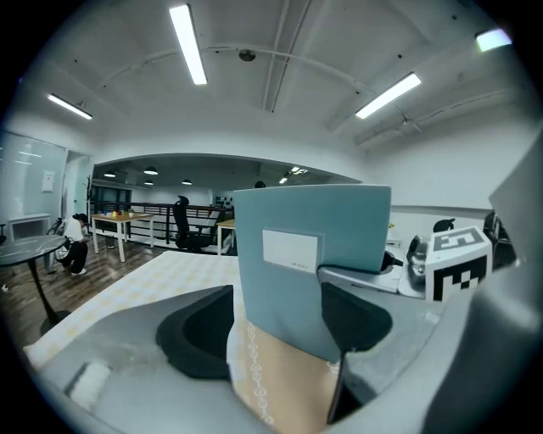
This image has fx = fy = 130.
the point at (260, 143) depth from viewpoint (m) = 2.45
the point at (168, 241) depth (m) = 2.37
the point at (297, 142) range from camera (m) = 2.58
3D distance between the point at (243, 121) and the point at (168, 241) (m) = 3.10
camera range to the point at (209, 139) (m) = 2.24
